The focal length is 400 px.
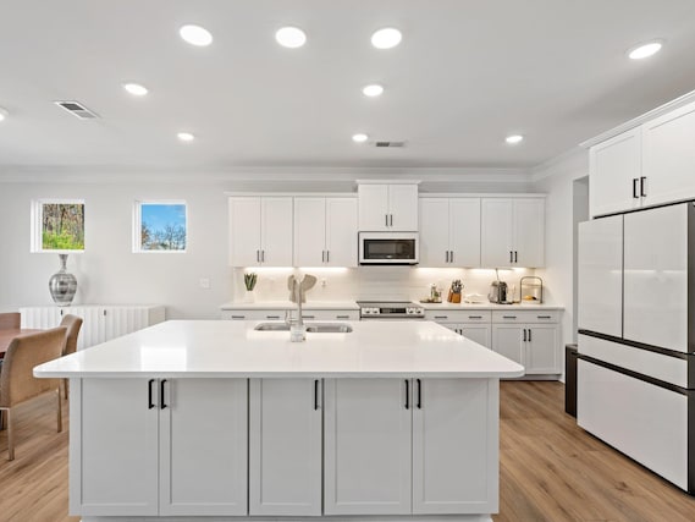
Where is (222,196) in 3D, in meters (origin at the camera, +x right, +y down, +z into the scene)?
(-1.70, -0.88, 5.39)

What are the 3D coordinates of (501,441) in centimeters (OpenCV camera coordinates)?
(122, 144, 325)

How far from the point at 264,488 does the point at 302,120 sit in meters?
2.89

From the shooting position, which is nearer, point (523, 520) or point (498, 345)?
point (523, 520)

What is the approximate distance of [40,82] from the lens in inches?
109

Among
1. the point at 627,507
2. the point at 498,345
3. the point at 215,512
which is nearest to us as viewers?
the point at 215,512

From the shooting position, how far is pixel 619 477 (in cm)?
272

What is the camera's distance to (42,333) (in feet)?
9.76

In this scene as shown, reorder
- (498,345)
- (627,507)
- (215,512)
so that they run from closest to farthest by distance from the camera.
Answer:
(215,512) < (627,507) < (498,345)

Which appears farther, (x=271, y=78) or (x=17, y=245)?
(x=17, y=245)

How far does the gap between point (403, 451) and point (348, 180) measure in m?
3.95

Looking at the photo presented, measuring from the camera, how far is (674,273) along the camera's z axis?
2552 mm

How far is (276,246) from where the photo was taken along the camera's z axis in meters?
5.06

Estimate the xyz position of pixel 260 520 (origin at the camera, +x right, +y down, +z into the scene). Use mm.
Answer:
(-448, 1332, 2044)

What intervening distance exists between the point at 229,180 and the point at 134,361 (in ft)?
12.6

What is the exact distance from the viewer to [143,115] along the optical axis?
343 centimetres

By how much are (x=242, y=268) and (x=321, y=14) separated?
376cm

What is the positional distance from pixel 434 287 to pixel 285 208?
2.24 m

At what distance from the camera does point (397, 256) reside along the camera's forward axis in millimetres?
5050

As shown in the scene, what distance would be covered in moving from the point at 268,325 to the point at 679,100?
10.1 ft

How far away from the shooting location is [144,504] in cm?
196

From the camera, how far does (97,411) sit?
1951mm

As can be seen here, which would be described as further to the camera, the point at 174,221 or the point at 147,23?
the point at 174,221
